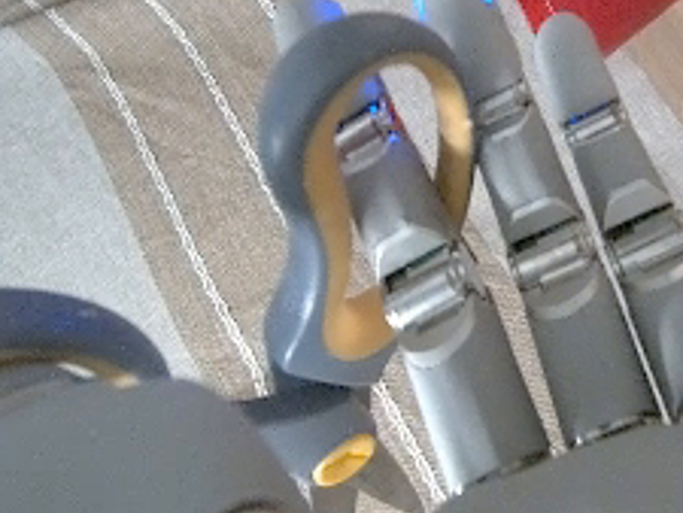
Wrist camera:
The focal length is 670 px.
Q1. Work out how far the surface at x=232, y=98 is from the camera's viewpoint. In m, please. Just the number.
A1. 0.878

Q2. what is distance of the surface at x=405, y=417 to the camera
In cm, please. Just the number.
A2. 66.0

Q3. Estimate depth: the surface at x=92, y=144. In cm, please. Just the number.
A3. 95.2

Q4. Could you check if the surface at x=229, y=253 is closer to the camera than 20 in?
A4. no

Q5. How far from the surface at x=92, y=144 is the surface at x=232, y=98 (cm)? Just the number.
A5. 19.1

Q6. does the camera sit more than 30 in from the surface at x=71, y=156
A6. yes

